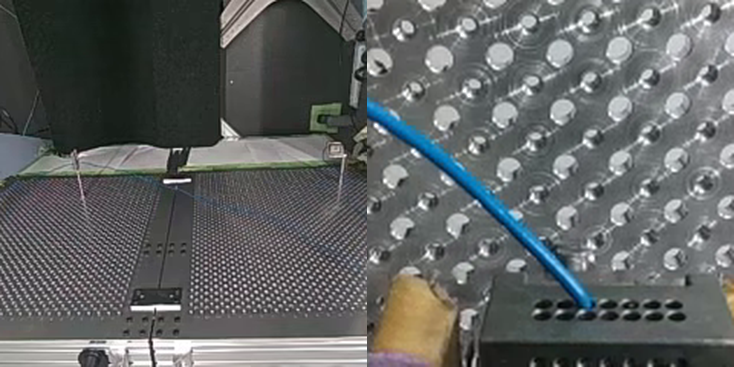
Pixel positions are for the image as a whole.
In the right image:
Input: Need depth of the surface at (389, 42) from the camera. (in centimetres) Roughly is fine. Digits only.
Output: 23
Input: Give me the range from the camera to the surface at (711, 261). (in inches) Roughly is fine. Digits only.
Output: 10
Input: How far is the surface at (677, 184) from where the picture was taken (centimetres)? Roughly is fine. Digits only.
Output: 25
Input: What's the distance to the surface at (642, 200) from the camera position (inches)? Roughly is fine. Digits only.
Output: 10
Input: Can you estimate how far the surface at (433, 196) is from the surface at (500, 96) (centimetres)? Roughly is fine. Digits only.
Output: 4
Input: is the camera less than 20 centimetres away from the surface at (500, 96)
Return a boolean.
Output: false
